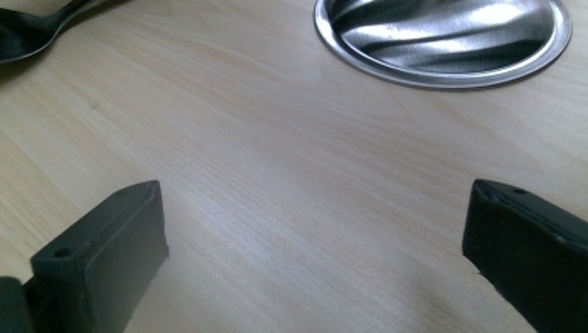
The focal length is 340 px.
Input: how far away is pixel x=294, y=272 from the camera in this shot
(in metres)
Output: Around 0.125 metres.
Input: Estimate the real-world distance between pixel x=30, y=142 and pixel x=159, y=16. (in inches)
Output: Around 4.8 inches.
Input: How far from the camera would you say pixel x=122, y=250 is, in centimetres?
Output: Around 6.8 centimetres.
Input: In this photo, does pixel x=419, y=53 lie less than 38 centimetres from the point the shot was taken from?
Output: Yes.
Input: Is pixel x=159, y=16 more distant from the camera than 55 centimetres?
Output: No.
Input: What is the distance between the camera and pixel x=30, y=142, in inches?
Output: Around 6.9 inches.
